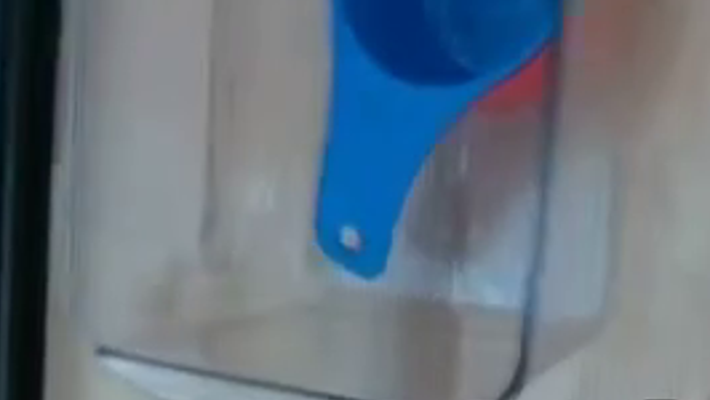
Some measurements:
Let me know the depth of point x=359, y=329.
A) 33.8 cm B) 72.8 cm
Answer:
A)
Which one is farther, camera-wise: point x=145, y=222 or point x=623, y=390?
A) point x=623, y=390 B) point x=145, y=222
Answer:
B)
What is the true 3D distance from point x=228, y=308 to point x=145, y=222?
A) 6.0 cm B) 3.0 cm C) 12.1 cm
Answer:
A)
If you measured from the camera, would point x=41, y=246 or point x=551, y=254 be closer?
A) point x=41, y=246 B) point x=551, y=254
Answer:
B)
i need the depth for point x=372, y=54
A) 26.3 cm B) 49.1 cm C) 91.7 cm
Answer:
A)
